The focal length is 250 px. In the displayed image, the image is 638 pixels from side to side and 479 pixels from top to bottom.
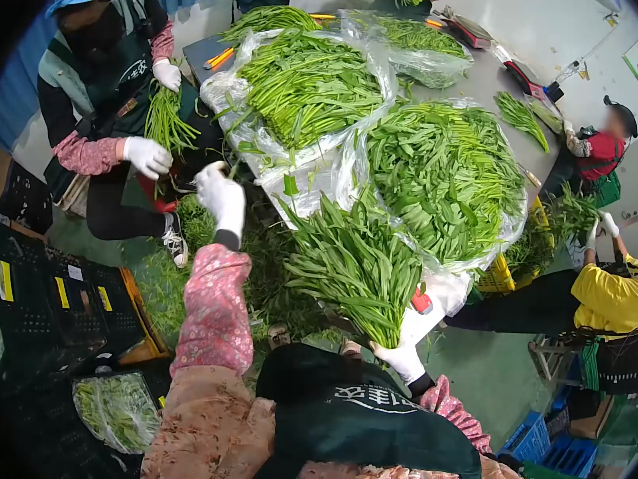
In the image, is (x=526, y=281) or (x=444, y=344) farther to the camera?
(x=444, y=344)

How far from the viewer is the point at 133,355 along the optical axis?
84.1 centimetres

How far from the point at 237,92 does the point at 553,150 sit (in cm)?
151.3

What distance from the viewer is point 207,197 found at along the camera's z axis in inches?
16.35

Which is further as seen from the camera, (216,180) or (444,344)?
(444,344)

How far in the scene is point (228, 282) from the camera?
1.106 ft

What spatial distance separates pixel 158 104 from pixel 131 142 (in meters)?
0.212

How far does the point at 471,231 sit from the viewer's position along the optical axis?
1.698 ft

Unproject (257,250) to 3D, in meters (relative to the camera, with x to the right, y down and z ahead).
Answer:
(-0.264, 0.046, 1.031)

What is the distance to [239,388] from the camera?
0.808 ft

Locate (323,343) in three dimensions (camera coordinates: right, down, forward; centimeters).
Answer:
(1.8, 53.0, 117.7)

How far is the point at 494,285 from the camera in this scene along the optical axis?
919 mm

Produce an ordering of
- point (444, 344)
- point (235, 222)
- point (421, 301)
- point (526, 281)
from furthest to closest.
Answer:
1. point (444, 344)
2. point (526, 281)
3. point (421, 301)
4. point (235, 222)

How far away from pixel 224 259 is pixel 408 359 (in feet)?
1.192

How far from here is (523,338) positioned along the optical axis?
1.314m

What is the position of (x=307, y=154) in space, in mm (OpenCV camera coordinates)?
(-28, -198, 549)

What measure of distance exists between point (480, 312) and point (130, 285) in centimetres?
177.8

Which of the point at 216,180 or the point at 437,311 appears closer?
the point at 216,180

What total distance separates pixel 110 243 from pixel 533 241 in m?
2.228

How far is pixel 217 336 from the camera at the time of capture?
28.2 centimetres

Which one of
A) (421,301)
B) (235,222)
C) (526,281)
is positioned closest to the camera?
(235,222)

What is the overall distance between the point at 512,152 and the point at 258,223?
3.521 feet

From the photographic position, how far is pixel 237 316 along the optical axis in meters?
0.328
